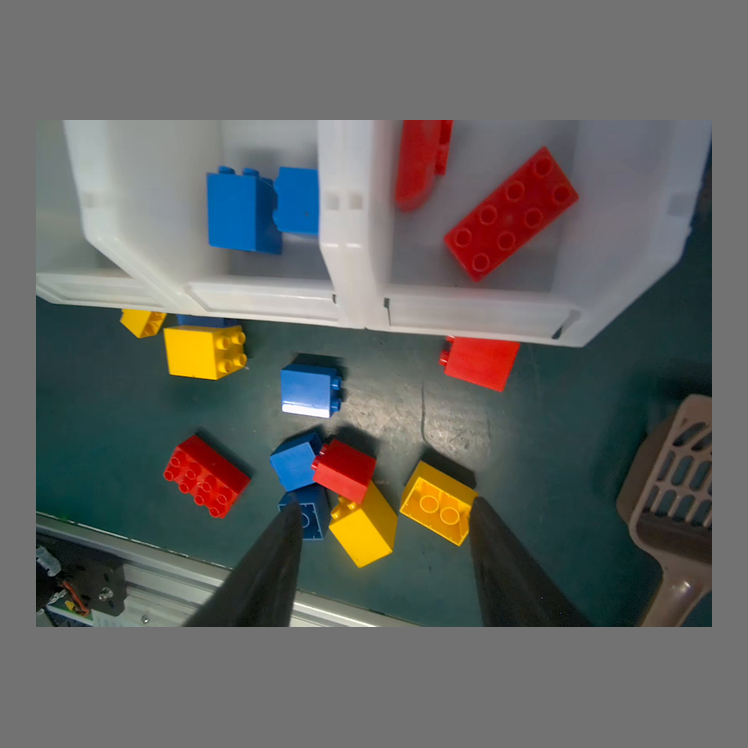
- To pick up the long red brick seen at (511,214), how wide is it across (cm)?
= 3.1
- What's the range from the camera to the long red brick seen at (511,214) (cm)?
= 15.4
